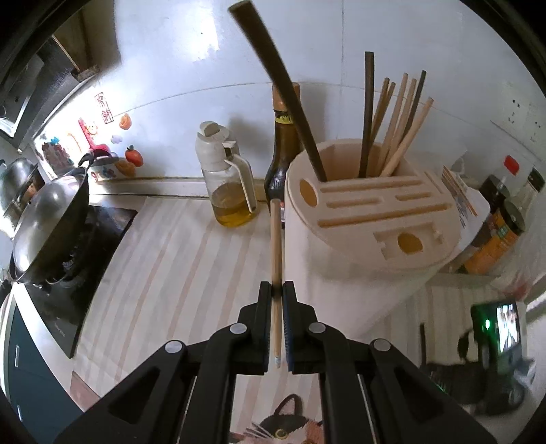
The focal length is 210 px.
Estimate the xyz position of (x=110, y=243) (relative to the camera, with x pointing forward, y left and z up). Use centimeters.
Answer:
(36.2, 36.3, -2.5)

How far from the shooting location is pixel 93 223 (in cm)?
34.0

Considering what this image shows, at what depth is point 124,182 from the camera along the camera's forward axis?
439 millimetres

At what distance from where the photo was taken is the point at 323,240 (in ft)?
0.362

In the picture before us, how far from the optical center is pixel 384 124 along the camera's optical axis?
0.231 meters

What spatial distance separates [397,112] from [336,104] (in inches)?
4.71

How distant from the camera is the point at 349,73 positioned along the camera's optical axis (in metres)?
0.192

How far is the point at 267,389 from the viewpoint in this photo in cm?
20.8

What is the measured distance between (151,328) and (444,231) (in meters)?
0.370

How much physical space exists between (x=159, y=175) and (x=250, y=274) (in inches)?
12.14

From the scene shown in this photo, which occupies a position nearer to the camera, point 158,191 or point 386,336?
point 386,336

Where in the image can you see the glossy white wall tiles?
(212, 51)

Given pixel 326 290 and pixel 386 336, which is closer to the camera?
pixel 326 290

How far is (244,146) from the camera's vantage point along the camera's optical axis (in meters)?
0.317

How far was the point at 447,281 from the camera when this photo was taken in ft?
0.860

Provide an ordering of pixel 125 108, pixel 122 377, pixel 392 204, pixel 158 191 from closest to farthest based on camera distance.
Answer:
pixel 392 204 < pixel 122 377 < pixel 125 108 < pixel 158 191

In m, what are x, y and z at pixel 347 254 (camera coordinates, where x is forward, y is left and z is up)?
(0.104, -0.038, -0.012)

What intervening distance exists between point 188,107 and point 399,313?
17.55 inches
